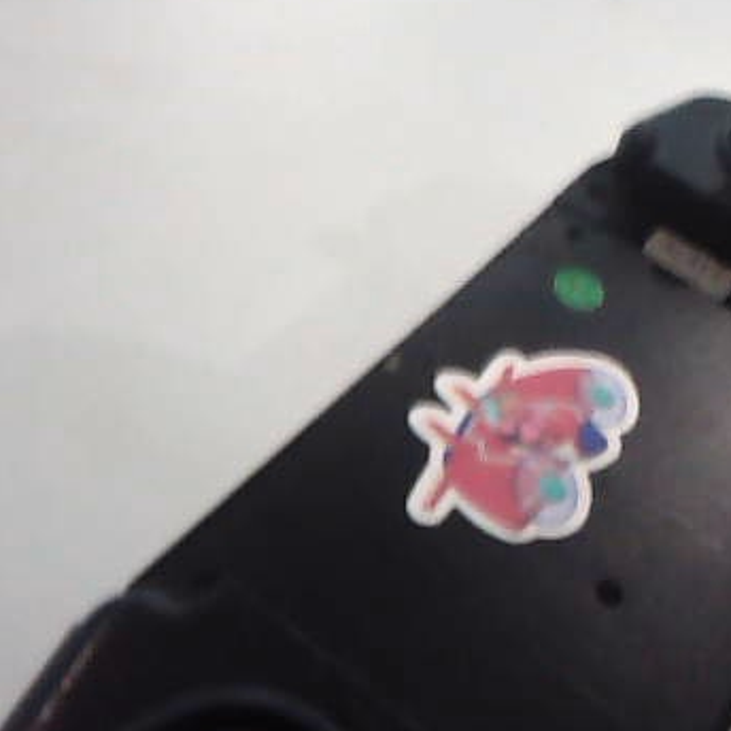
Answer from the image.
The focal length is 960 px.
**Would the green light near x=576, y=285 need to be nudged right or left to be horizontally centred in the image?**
left

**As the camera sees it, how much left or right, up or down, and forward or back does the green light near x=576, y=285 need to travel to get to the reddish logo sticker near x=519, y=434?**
1.3cm to the left, 3.0cm down, 2.4cm back

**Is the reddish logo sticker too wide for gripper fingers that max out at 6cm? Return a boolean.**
false

